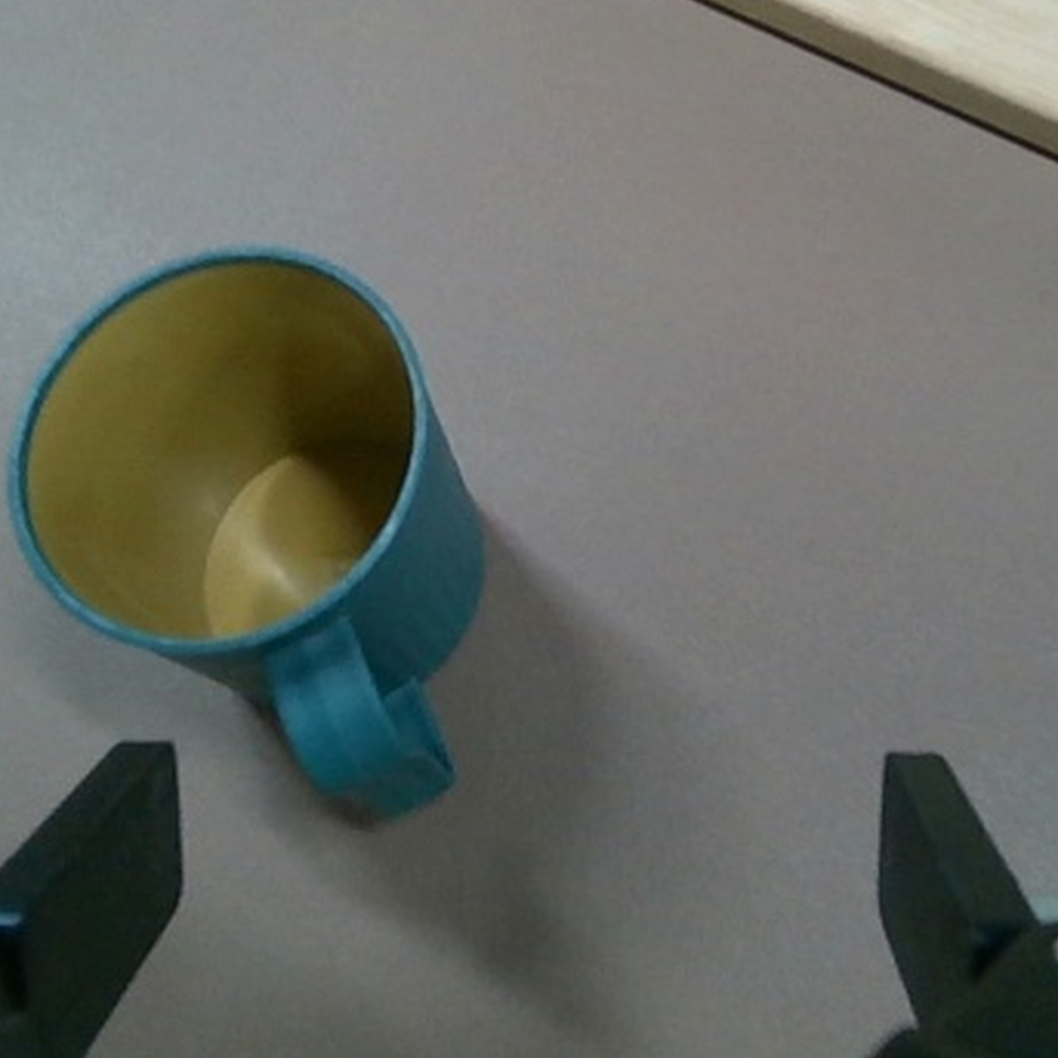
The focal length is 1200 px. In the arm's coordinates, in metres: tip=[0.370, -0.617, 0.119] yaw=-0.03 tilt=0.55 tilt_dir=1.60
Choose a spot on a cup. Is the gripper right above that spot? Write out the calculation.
Cup: at (239, 498)
Spot straight below the gripper: (592, 873)
Gap right in the image ~ -0.093 m
Gap up in the image ~ 0.094 m
Image right, in the arm's axes = (cos(yaw), sin(yaw)) = (cos(-0.03), sin(-0.03)) = (1.000, -0.030)
Image up, in the arm's axes = (-sin(yaw), cos(yaw)) = (0.030, 1.000)
Move = gap right * image right + gap up * image up = -0.093 * (1.000, -0.030) + 0.094 * (0.030, 1.000) = (-0.090, 0.097) m
New position = tip + move = (0.370, -0.617) + (-0.090, 0.097) = (0.280, -0.520) m
Distance to move = sqrt((-0.090)**2 + 0.097**2) = 0.132 m
Lined up (within 0.02 m)? 0.132 >= 0.02, so no
